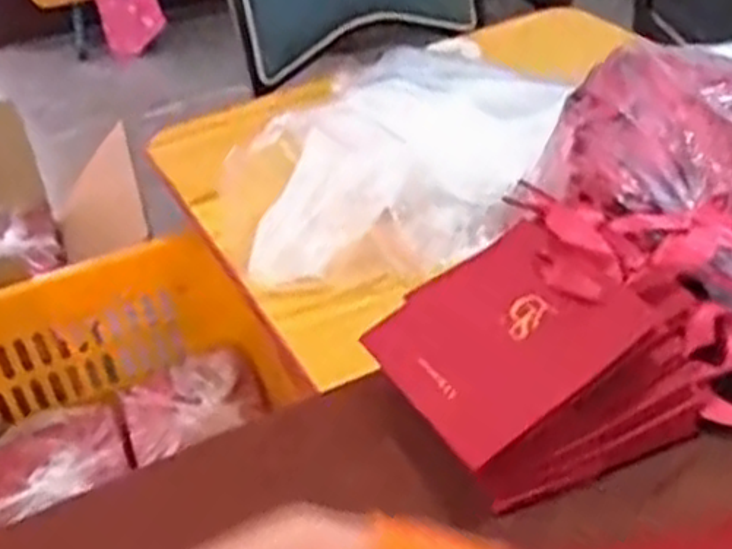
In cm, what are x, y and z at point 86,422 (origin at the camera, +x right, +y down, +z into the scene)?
(-30.4, 16.2, 106.5)

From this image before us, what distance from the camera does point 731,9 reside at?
148.0cm

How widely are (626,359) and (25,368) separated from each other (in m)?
0.74

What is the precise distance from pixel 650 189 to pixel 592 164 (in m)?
0.05

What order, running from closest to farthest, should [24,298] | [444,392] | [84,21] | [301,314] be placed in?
[444,392], [301,314], [24,298], [84,21]

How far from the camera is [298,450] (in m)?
0.63

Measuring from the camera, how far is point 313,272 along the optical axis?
835mm

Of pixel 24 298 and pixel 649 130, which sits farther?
pixel 24 298

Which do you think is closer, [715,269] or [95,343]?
[715,269]

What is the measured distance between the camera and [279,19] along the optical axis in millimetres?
1196

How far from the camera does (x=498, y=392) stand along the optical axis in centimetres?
56.6

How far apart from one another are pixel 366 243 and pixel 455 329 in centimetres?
24.1

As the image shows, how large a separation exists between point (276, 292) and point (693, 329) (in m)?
0.38

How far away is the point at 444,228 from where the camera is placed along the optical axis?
0.85 meters

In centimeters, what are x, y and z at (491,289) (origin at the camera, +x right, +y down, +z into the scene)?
(8.1, 1.0, 61.9)

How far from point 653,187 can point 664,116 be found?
0.272 ft

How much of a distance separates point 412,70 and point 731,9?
74.6 centimetres

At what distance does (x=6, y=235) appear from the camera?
1.38 meters

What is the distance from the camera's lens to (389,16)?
1244mm

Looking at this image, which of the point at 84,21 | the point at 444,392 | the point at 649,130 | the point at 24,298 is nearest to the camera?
the point at 444,392

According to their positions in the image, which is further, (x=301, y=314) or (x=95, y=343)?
(x=95, y=343)

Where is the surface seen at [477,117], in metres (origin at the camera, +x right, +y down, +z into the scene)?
(0.104, -0.147, 0.903)

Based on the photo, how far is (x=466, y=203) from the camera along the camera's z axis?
868 millimetres
